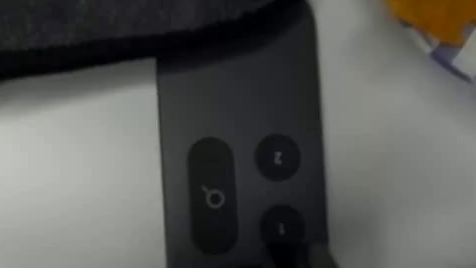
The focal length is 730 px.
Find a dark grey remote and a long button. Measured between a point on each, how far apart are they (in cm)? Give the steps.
Dark grey remote: pixel (240, 114), depth ≈ 20.3 cm
Long button: pixel (210, 163), depth ≈ 20.1 cm
Offset across the image ≈ 1.6 cm
Depth offset = 20.3 − 20.1 = 0.2 cm
Total distance = √(offset across the image² + depth offset²) = √(1.6² + 0.2²) = 1.6 cm
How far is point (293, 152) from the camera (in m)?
0.204
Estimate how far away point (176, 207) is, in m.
0.202
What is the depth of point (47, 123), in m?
0.201
